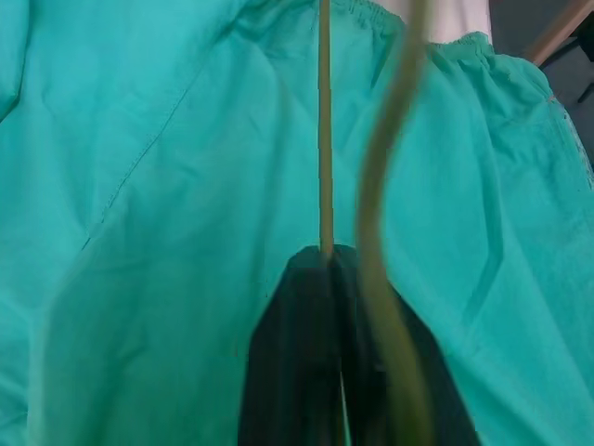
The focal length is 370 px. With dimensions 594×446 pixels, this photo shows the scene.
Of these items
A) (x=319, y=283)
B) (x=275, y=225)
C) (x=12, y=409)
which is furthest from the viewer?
(x=275, y=225)

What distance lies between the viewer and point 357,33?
9.23 inches

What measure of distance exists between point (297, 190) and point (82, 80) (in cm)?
11.1

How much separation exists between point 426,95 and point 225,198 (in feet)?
0.45

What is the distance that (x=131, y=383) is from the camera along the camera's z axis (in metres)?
0.12

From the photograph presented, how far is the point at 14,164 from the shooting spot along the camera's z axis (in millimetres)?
143

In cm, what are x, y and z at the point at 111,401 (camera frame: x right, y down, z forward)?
(-5.8, 5.6, 11.2)

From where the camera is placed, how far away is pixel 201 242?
143mm

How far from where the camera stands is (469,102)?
0.21 metres

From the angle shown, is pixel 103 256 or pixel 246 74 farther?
pixel 246 74

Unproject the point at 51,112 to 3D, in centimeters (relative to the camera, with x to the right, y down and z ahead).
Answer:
(-10.7, -4.8, 15.6)

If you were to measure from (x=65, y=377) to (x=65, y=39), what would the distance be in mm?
159

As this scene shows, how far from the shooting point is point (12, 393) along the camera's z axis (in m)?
0.11

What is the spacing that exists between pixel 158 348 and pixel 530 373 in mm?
154

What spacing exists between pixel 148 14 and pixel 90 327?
0.517ft

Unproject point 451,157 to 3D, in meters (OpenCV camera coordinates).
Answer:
(0.083, -0.036, 0.197)

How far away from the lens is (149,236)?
0.452 feet

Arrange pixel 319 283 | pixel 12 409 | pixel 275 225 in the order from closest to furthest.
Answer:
pixel 319 283 < pixel 12 409 < pixel 275 225

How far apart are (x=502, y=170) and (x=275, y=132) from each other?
135mm

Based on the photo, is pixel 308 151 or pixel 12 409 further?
pixel 308 151

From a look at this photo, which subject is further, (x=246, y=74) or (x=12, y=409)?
(x=246, y=74)

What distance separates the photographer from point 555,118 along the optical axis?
22.3 cm

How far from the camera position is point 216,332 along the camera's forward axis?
0.13m
